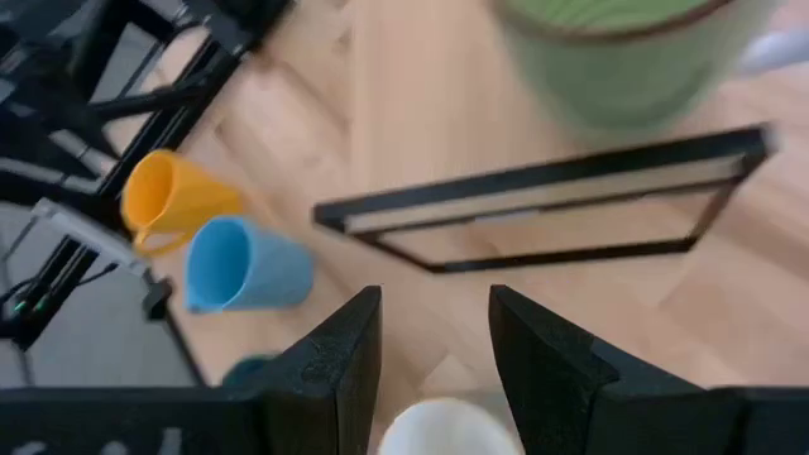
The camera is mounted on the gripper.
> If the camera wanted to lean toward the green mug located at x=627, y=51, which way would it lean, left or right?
right
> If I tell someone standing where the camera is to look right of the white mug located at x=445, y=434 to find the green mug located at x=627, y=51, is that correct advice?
yes
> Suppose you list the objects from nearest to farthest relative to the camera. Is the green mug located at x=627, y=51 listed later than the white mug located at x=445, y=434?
no
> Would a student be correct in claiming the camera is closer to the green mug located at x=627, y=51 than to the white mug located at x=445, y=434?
yes
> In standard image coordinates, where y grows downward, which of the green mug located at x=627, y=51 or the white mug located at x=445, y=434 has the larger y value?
the white mug
